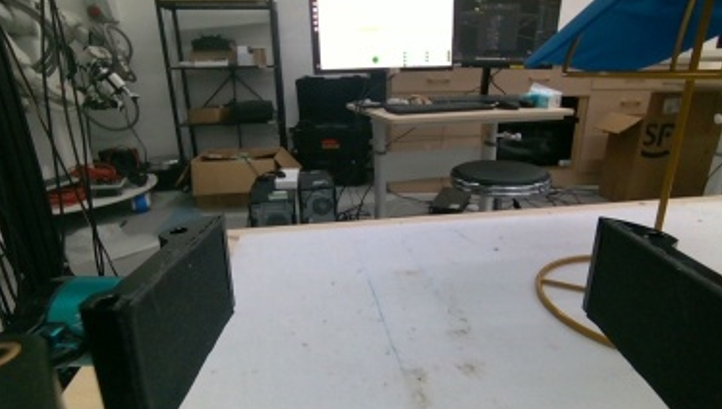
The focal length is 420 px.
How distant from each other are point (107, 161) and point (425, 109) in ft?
7.23

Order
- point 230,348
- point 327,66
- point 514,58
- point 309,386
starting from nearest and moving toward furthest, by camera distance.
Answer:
point 309,386 < point 230,348 < point 327,66 < point 514,58

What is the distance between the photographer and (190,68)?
2.83m

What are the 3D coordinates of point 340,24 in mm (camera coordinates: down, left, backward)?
(-722, 81, -1688)

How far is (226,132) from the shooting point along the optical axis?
3.15m

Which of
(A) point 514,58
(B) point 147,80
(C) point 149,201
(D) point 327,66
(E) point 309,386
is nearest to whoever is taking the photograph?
(E) point 309,386

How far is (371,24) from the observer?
67.50 inches

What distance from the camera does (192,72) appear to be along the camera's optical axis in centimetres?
309.0

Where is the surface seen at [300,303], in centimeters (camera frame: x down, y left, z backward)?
(8.4, 5.1, -34.9)

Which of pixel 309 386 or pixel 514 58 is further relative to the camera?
pixel 514 58

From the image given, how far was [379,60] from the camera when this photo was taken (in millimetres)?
1767

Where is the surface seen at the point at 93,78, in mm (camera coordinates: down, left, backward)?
(-733, 1550, -2438)

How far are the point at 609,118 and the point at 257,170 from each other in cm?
216.2

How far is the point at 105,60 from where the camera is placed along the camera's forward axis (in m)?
2.55

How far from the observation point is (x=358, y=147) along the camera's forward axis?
2.83 m

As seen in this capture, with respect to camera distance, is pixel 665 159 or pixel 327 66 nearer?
pixel 327 66

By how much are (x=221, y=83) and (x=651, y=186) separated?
2.93 m

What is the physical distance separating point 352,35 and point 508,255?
148.8 centimetres

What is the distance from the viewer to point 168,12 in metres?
2.92

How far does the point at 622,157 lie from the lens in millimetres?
2479

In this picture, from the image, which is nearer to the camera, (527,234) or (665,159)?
(527,234)

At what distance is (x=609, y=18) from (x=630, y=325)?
0.854 ft

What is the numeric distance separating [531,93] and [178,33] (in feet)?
8.02
